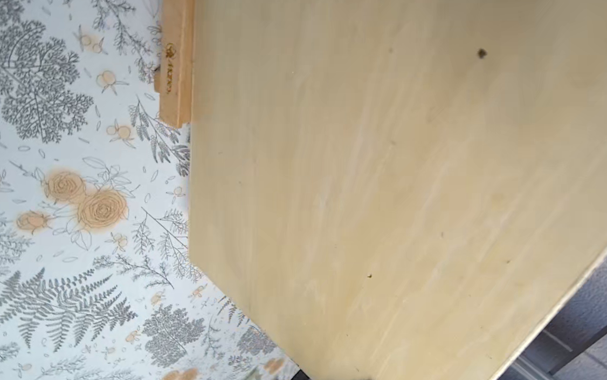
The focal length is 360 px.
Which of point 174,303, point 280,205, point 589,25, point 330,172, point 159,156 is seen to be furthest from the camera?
point 174,303

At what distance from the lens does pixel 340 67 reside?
0.215m

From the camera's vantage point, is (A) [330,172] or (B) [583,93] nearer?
(B) [583,93]

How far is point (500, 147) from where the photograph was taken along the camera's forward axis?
168mm

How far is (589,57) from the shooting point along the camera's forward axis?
0.141 m

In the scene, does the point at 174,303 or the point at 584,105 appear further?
the point at 174,303

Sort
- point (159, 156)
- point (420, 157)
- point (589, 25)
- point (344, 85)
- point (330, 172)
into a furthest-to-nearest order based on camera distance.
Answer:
point (159, 156), point (330, 172), point (344, 85), point (420, 157), point (589, 25)

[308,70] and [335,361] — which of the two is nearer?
[308,70]

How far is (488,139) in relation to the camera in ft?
0.562

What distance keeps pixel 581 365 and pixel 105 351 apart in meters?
0.938

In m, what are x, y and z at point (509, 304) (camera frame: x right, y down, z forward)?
(0.108, 0.057, 0.183)

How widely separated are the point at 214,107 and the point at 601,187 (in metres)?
0.257

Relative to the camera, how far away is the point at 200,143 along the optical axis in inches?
13.06

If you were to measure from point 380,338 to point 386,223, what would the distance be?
8.5 centimetres

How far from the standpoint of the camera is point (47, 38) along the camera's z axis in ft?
0.910

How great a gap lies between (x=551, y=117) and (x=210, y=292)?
490 millimetres

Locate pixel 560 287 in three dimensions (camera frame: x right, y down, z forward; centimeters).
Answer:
(12.3, 4.4, 16.5)

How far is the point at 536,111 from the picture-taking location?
0.156 meters

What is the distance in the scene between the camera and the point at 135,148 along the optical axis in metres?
0.360

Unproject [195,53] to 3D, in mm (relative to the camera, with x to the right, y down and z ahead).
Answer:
(-84, -100, 300)

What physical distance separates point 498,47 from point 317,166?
0.122 m

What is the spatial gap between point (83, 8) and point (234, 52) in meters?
0.118

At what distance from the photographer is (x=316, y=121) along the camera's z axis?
23.6 centimetres
